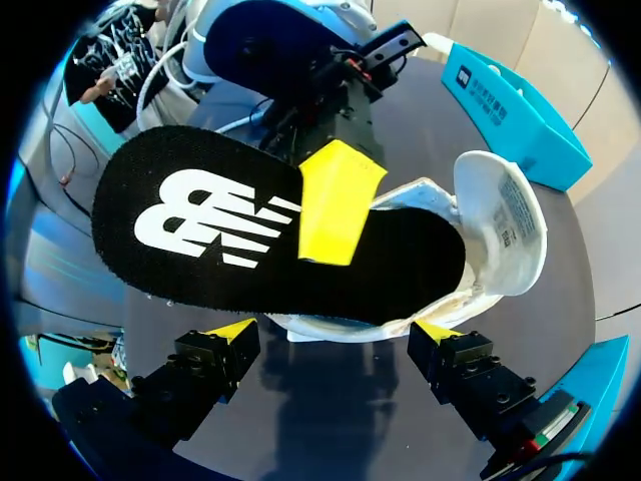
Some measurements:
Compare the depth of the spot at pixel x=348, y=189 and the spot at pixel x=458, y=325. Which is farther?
the spot at pixel x=458, y=325

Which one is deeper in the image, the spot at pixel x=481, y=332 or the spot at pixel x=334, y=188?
the spot at pixel x=481, y=332

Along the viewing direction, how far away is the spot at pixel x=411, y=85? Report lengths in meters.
0.374 metres

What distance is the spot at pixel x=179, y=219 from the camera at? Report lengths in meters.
0.048 metres

